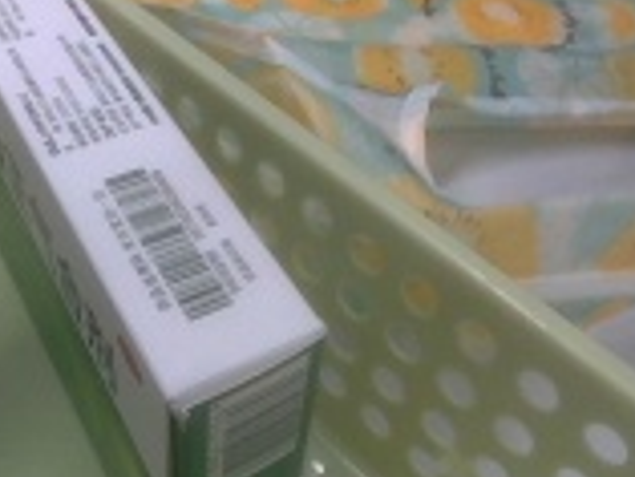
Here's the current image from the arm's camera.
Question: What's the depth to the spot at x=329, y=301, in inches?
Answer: 8.1

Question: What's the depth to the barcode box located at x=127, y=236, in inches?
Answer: 5.9

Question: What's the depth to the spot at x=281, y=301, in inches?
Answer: 5.7

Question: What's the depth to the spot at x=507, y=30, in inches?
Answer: 14.7

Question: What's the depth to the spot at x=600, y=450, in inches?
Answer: 6.6

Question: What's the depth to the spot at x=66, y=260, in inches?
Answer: 6.5

